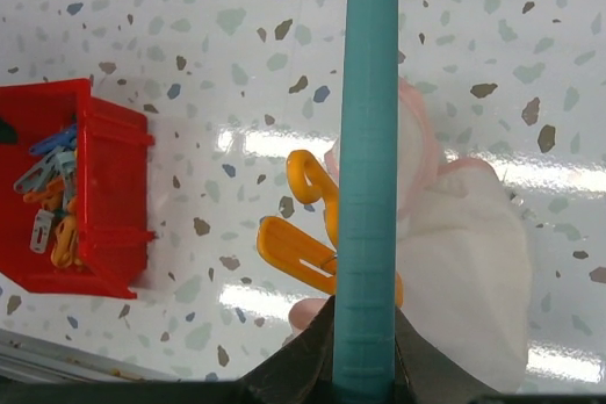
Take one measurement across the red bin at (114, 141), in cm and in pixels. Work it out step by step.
Real size ~ 18.6 cm
Opposite edges: (69, 80), (69, 293)
Size in the image = 293 - 80 = 213 px
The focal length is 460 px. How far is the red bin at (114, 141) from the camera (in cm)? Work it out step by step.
Depth = focal length * real size / size in the image = 460 * 18.6 / 213 = 40.2 cm
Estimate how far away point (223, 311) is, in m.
0.414
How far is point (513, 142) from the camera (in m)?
0.345
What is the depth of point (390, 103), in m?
0.086
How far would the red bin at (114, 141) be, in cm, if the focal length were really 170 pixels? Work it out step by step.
Depth = focal length * real size / size in the image = 170 * 18.6 / 213 = 14.8 cm
